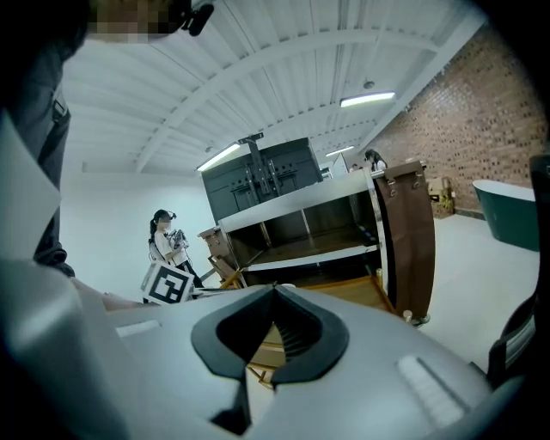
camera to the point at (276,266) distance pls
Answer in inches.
Roughly 25.8 inches.
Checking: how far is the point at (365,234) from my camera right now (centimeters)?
Roughly 59.7 centimeters.
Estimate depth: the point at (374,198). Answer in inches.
Roughly 15.8 inches.
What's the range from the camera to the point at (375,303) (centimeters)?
Roughly 32.1 centimeters.
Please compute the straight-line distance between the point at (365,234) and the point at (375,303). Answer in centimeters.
Roughly 37.0 centimeters.
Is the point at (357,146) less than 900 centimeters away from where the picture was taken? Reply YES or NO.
YES.
